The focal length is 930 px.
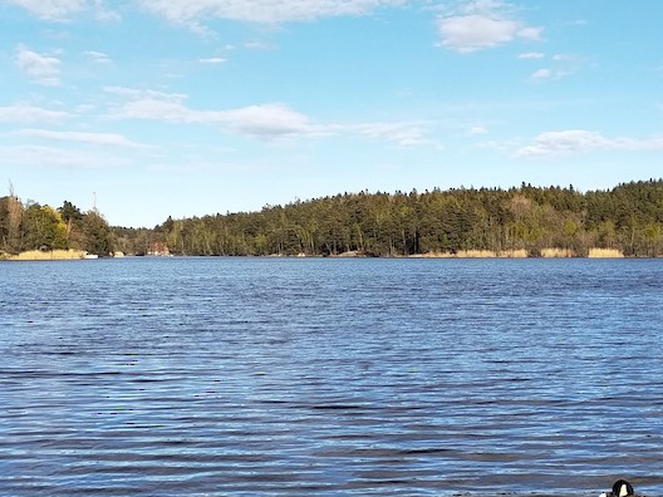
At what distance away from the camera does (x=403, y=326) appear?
3423cm

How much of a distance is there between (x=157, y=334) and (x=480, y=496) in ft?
73.9

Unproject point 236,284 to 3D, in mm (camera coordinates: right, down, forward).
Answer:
(-7687, 2978, 77195)

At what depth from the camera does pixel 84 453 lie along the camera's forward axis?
13.0 metres

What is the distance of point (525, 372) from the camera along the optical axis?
21670 millimetres

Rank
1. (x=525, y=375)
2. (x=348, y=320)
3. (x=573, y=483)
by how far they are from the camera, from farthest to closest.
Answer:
(x=348, y=320) > (x=525, y=375) > (x=573, y=483)

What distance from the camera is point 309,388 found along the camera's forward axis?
1909 centimetres

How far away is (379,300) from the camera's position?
5222 centimetres

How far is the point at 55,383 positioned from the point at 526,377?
33.7ft

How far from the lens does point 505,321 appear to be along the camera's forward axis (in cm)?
3653

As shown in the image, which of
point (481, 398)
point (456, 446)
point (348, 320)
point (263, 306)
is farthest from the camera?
point (263, 306)

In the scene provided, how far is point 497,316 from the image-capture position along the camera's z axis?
39216mm

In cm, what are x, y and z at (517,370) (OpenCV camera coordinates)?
(446, 292, 2191)

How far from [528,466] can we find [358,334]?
63.6 feet

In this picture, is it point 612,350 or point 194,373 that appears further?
point 612,350

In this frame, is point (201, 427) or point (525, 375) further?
point (525, 375)

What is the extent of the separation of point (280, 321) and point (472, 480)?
2570 centimetres

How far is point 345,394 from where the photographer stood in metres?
18.3

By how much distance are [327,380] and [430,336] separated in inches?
414

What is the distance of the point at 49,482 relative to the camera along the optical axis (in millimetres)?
11382

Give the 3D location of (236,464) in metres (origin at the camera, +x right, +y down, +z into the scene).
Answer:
(-1.22, 2.84, 12.27)

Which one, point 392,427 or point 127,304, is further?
point 127,304

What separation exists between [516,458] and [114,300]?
42762 mm
